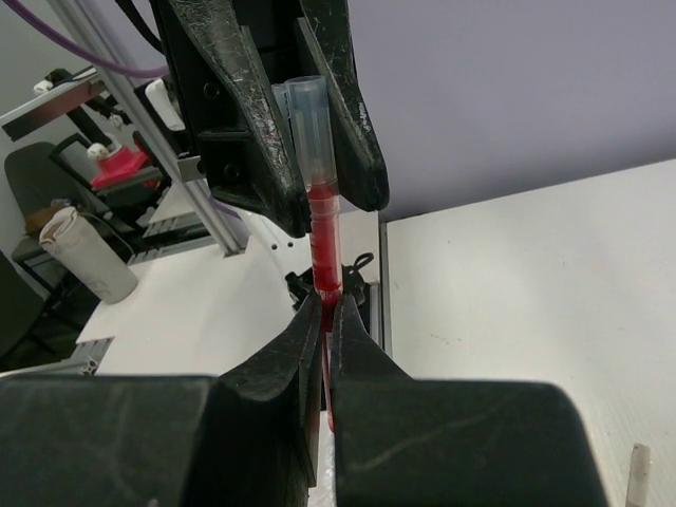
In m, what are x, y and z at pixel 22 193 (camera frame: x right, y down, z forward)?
(-1.816, -0.317, 2.292)

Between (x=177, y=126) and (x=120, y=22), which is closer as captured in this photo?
(x=177, y=126)

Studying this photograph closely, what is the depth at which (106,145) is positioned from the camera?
1299 millimetres

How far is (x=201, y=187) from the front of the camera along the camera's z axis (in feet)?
2.44

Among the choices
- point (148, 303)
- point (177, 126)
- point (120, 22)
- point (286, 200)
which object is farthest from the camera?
point (148, 303)

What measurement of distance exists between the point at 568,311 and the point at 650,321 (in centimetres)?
8.3

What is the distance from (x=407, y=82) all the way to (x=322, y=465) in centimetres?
63.9

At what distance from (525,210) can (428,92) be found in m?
0.24

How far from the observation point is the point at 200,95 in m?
0.16

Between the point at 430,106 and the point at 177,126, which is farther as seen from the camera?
the point at 430,106

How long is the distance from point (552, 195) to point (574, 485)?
0.72 metres

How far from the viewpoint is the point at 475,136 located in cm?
68.0

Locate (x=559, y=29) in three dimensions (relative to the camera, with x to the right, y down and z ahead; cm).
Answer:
(29.4, -30.7, 56.8)

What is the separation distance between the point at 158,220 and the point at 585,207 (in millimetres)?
954

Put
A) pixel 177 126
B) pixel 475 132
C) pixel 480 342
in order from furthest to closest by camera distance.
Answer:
pixel 475 132 → pixel 480 342 → pixel 177 126

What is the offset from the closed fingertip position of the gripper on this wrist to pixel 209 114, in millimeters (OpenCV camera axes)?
(-47, -72, 10)

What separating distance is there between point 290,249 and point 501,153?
0.42 metres

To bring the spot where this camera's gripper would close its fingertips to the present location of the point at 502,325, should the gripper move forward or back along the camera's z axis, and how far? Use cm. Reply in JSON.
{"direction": "forward", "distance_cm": 37.8}

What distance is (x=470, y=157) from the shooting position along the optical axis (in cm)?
70.6

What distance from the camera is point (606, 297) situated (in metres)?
0.51

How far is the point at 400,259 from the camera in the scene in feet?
2.21

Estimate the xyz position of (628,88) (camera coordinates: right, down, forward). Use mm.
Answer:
(425, -245, 618)

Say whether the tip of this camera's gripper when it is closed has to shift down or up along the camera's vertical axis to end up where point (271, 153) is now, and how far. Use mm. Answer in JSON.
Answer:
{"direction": "up", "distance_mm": 45}

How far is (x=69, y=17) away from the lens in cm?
54.3

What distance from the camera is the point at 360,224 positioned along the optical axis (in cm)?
76.5

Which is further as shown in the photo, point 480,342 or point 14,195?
point 14,195

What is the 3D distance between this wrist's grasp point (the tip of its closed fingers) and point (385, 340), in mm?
438
